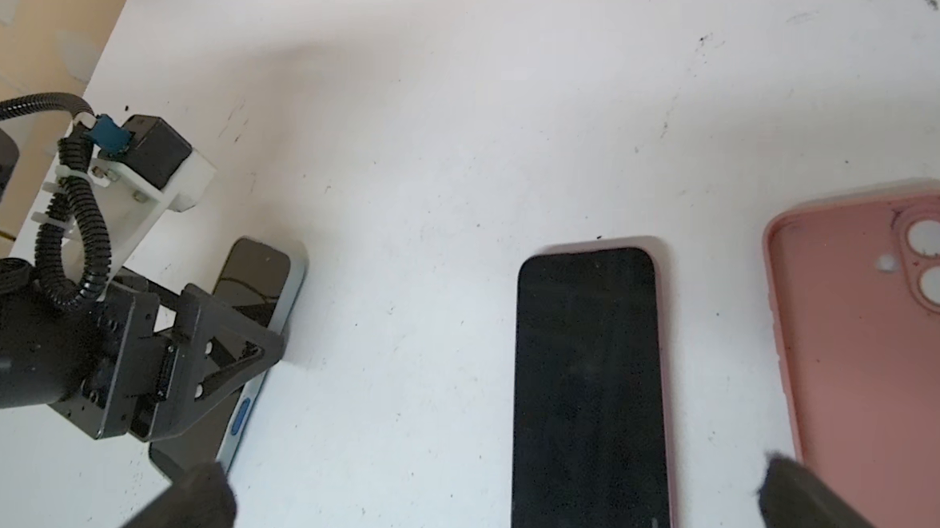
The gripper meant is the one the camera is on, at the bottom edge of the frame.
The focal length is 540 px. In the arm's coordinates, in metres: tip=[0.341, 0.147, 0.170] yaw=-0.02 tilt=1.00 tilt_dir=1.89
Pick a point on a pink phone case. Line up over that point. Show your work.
Pink phone case: pixel (920, 426)
Going straight down, the gripper lands at: (661, 485)
Offset right in the picture ~ 0.093 m
Offset up in the picture ~ 0.019 m
Picture right, in the arm's axes = (cos(yaw), sin(yaw)) = (cos(-0.02), sin(-0.02)) = (1.000, -0.020)
Picture up, in the arm's axes = (-sin(yaw), cos(yaw)) = (0.020, 1.000)
Move = offset right * picture right + offset up * picture up = 0.093 * (1.000, -0.020) + 0.019 * (0.020, 1.000) = (0.093, 0.017) m
New position = tip + move = (0.341, 0.147) + (0.093, 0.017) = (0.434, 0.164) m
Length of the move = sqrt(0.093**2 + 0.017**2) = 0.095 m
Lined up to begin with (within 0.02 m)? 0.095 >= 0.02, so no
